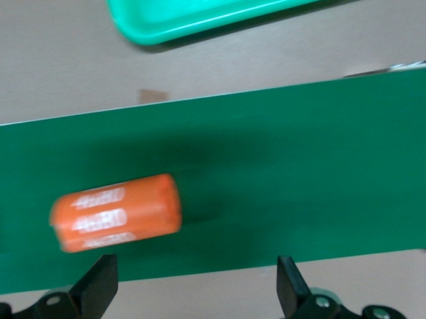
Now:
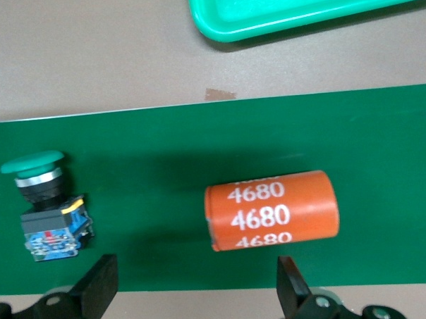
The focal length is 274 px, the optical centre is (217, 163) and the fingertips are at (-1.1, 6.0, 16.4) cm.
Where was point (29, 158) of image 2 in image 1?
out of view
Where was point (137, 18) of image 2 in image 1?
[63, 22]
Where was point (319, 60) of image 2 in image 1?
[243, 57]
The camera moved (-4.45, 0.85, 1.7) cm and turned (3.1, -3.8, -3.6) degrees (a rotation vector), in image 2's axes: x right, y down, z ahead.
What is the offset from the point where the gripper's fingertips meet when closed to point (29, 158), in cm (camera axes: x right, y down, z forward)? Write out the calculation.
Match in image 1: out of view, so can't triangulate
Depth ≈ 19.5 cm
Right of the camera ≈ -13.6 cm
Down from the camera ≈ -0.4 cm
From the fingertips = (right, down, depth) - fingertips = (-13.6, -0.4, 19.5) - (-1.1, 6.0, 16.4) = (-12.5, -6.4, 3.1) cm
Between the fingers? no
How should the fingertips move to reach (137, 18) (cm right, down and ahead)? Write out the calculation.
Match in image 1: (63, 22)
Lens distortion: small
With the camera's turn undone = (63, 22) rotated by (-3.1, 3.8, 3.6) degrees = (98, 36)
Disparity in x = 98 - 137 = -39 px
Pixels from centre = 98 - 217 = -119 px
Depth = (focal length * move right - pixels from centre * move ahead) / disparity = (274 * (-4.45) - (-119) * 1.7) / (-39) = (-1219.3 - (-202.3)) / (-39) = -1017 / (-39) = 26.1 cm
Right of the camera ≈ -7.8 cm
Down from the camera ≈ -14.0 cm
From the fingertips = (right, down, depth) - fingertips = (-7.8, -14.0, 26.1) - (-1.1, 6.0, 16.4) = (-6.7, -20.0, 9.7) cm
Between the fingers? no
